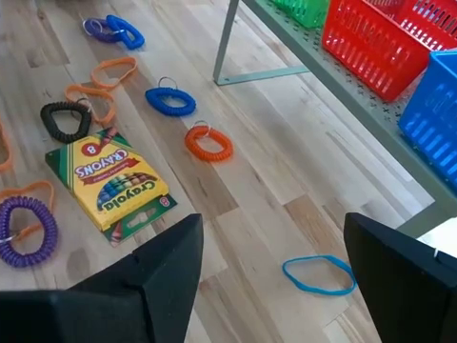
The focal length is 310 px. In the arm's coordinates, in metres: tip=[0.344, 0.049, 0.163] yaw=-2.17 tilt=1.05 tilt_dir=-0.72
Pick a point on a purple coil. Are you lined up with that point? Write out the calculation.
Purple coil: pixel (19, 260)
Where the gripper would land, going straight down: (215, 330)
Offset right in the image: about -0.159 m
Offset up in the image: about 0.037 m
Image right, in the arm's axes = (cos(yaw), sin(yaw)) = (cos(-2.17), sin(-2.17)) = (-0.564, -0.826)
Image up, in the arm's axes = (-sin(yaw), cos(yaw)) = (0.826, -0.564)
Move = offset right * image right + offset up * image up = -0.159 * (-0.564, -0.826) + 0.037 * (0.826, -0.564) = (0.120, 0.110) m
New position = tip + move = (0.344, 0.049) + (0.120, 0.110) = (0.464, 0.159) m
Length of the move = sqrt(0.120^2 + 0.110^2) = 0.163 m
Lined up (within 0.02 m)? 0.163 >= 0.02, so no
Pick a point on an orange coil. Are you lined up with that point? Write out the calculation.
Orange coil: pixel (199, 131)
Where the gripper would land, going straight down: (215, 330)
Offset right in the image: about -0.038 m
Offset up in the image: about 0.213 m
Image right, in the arm's axes = (cos(yaw), sin(yaw)) = (cos(-2.17), sin(-2.17)) = (-0.564, -0.826)
Image up, in the arm's axes = (-sin(yaw), cos(yaw)) = (0.826, -0.564)
Move = offset right * image right + offset up * image up = -0.038 * (-0.564, -0.826) + 0.213 * (0.826, -0.564) = (0.197, -0.089) m
New position = tip + move = (0.344, 0.049) + (0.197, -0.089) = (0.541, -0.040) m
Length of the move = sqrt(0.197^2 + (-0.089)^2) = 0.216 m
Lined up (within 0.02 m)? 0.216 >= 0.02, so no
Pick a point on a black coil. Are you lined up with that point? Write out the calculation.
Black coil: pixel (52, 108)
Where the gripper would land, going straight down: (215, 330)
Offset right in the image: about -0.198 m
Offset up in the image: about 0.204 m
Image right, in the arm's axes = (cos(yaw), sin(yaw)) = (cos(-2.17), sin(-2.17)) = (-0.564, -0.826)
Image up, in the arm's axes = (-sin(yaw), cos(yaw)) = (0.826, -0.564)
Move = offset right * image right + offset up * image up = -0.198 * (-0.564, -0.826) + 0.204 * (0.826, -0.564) = (0.280, 0.048) m
New position = tip + move = (0.344, 0.049) + (0.280, 0.048) = (0.624, 0.097) m
Length of the move = sqrt(0.280^2 + 0.048^2) = 0.284 m
Lined up (within 0.02 m)? 0.284 >= 0.02, so no
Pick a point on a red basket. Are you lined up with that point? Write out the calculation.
Red basket: pixel (383, 33)
Where the gripper would land, going straight down: (215, 330)
Offset right in the image: about 0.095 m
Offset up in the image: about 0.179 m
Image right, in the arm's axes = (cos(yaw), sin(yaw)) = (cos(-2.17), sin(-2.17)) = (-0.564, -0.826)
Image up, in the arm's axes = (-sin(yaw), cos(yaw)) = (0.826, -0.564)
Move = offset right * image right + offset up * image up = 0.095 * (-0.564, -0.826) + 0.179 * (0.826, -0.564) = (0.094, -0.179) m
New position = tip + move = (0.344, 0.049) + (0.094, -0.179) = (0.438, -0.130) m
Length of the move = sqrt(0.094^2 + (-0.179)^2) = 0.202 m
Lined up (within 0.02 m)? 0.202 >= 0.02, so no
